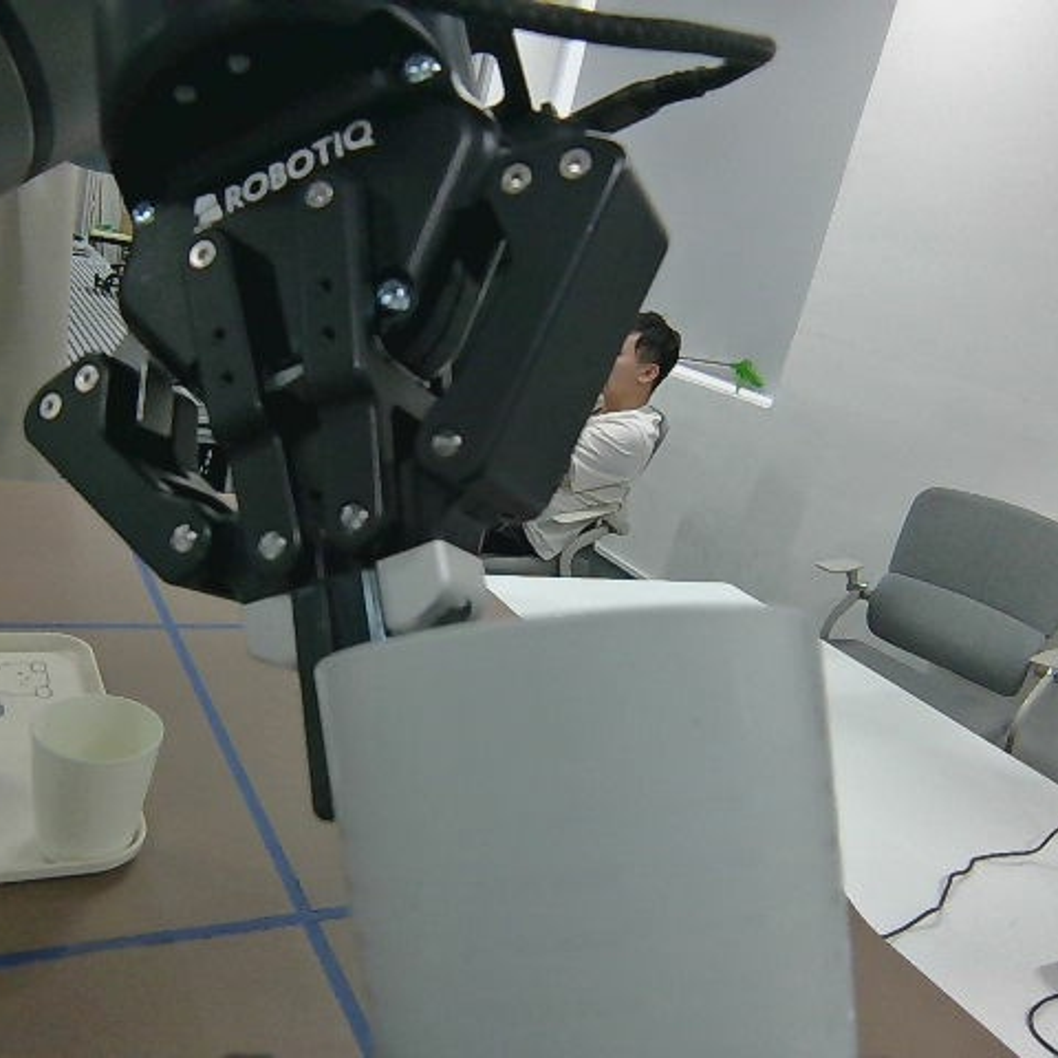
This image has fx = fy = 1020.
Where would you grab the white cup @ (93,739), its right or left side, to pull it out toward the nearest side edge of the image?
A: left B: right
A

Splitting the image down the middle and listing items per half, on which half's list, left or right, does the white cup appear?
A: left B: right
A

